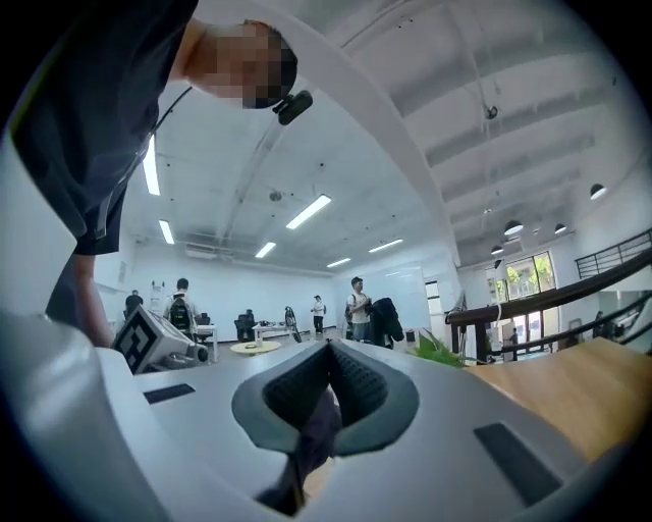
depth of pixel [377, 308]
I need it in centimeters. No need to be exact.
Approx. 193 centimeters.
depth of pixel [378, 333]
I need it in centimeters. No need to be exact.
Approx. 191 centimeters.
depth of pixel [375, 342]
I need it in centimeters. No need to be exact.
Approx. 188 centimeters.
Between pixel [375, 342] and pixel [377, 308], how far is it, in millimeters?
Approx. 463 millimeters.
